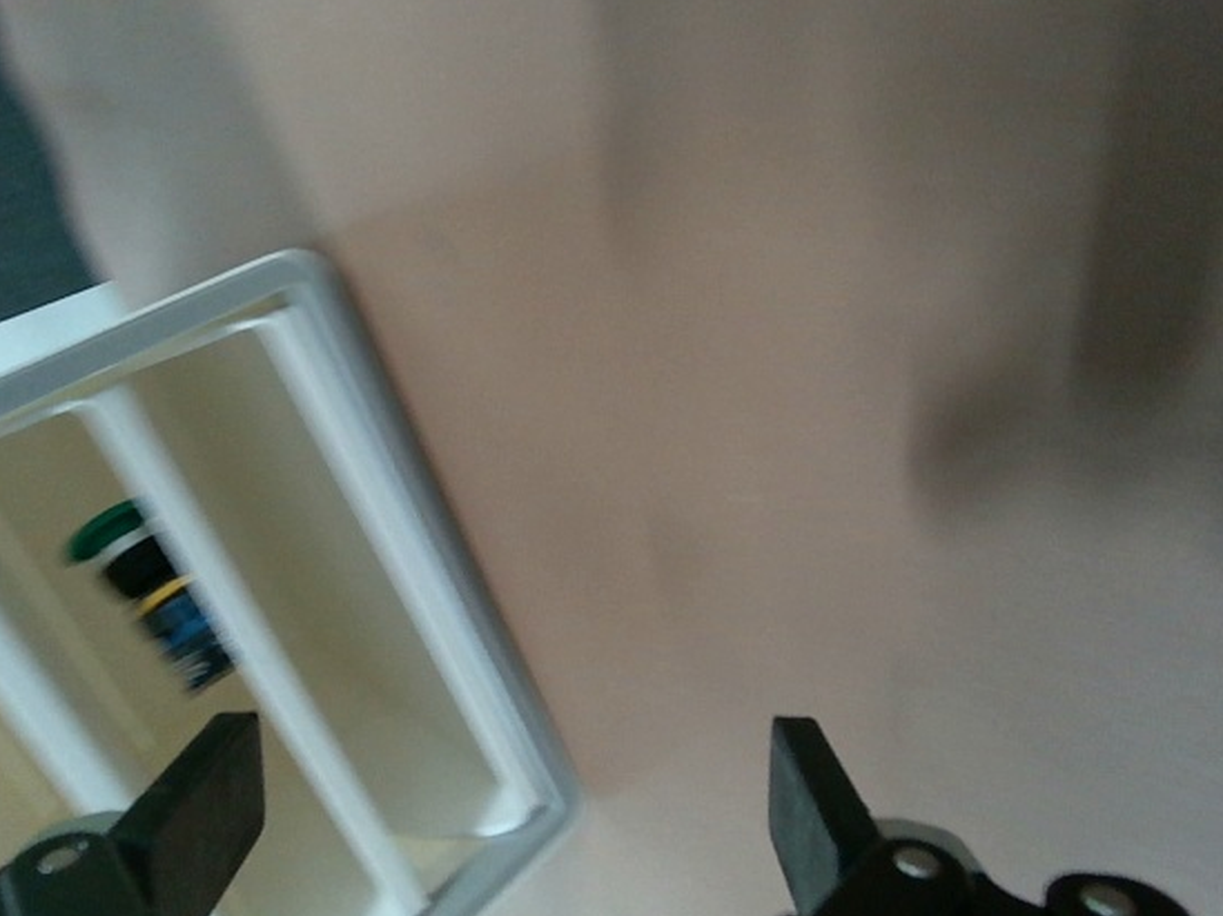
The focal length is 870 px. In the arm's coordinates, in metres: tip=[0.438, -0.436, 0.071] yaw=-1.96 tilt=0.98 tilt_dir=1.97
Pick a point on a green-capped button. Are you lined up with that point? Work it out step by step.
Green-capped button: at (123, 538)
Where the gripper would land if lowered straight down: (772, 535)
Error right in the image ≈ -0.219 m
Error up in the image ≈ -0.092 m
Image right, in the arm's axes = (cos(yaw), sin(yaw)) = (cos(-1.96), sin(-1.96)) = (-0.379, -0.925)
Image up, in the arm's axes = (-sin(yaw), cos(yaw)) = (0.925, -0.379)
Move = error right × image right + error up × image up = -0.219 × (-0.379, -0.925) + (-0.092) × (0.925, -0.379) = (-0.002, 0.237) m
New position = tip + move = (0.438, -0.436) + (-0.002, 0.237) = (0.436, -0.199) m
Length of the move = √((-0.002)² + 0.237²) = 0.237 m
Lined up (within 0.02 m)? 0.237 ≥ 0.02, so no
